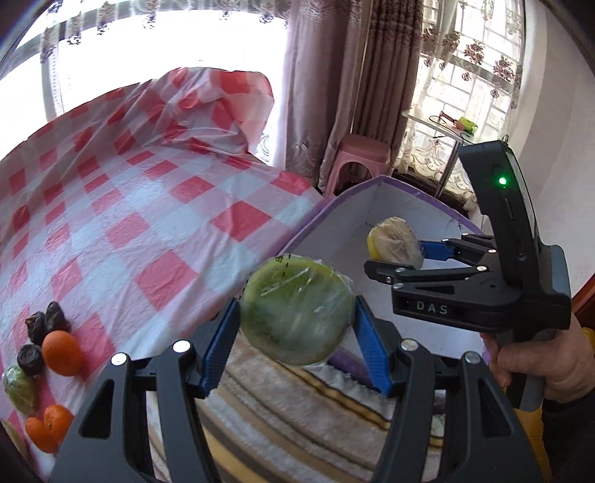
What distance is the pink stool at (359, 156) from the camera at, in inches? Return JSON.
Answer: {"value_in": 42.4}
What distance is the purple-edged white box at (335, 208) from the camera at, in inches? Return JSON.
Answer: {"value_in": 12.3}
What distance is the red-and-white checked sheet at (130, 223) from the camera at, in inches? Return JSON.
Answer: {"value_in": 9.8}
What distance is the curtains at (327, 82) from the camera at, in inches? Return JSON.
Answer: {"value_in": 33.6}
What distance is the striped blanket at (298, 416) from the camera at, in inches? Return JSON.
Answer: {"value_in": 4.8}
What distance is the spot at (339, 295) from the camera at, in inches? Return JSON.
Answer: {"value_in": 3.9}
